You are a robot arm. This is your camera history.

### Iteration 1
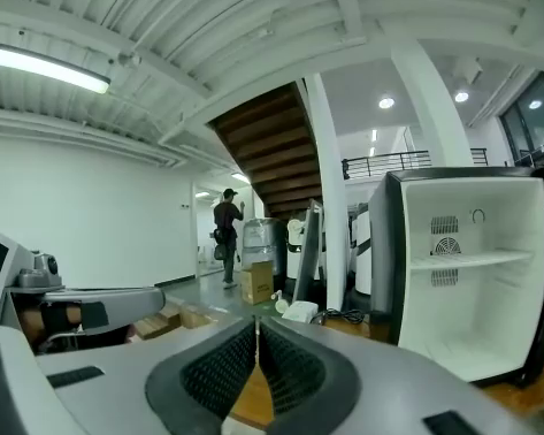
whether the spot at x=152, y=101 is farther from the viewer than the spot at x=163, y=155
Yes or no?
no
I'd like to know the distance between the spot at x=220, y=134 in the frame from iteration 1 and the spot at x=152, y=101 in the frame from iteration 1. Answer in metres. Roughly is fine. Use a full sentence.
From the spot at x=220, y=134 in the frame from iteration 1 to the spot at x=152, y=101 in the frame from iteration 1 it is 1.3 m.

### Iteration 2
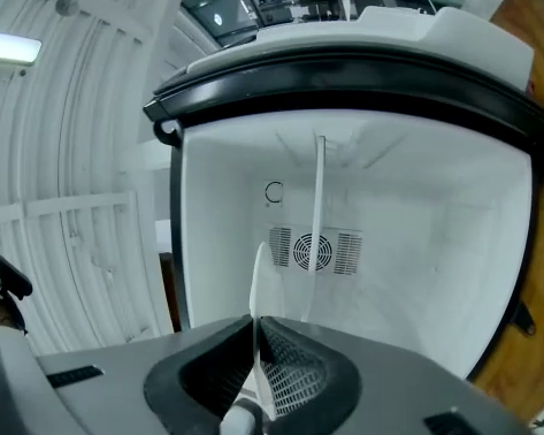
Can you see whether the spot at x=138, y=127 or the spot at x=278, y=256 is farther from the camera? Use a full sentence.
Of the spot at x=138, y=127 and the spot at x=278, y=256, the one farther from the camera is the spot at x=138, y=127.
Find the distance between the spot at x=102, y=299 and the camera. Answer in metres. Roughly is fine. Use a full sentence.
The image puts the spot at x=102, y=299 at a depth of 1.5 m.
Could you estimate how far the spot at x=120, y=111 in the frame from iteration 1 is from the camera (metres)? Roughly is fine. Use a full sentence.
The range from the camera to the spot at x=120, y=111 in the frame from iteration 1 is 2.1 m.
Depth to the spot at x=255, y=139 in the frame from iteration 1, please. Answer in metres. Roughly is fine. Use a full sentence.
Seen from the camera, the spot at x=255, y=139 in the frame from iteration 1 lies at a depth of 3.1 m.
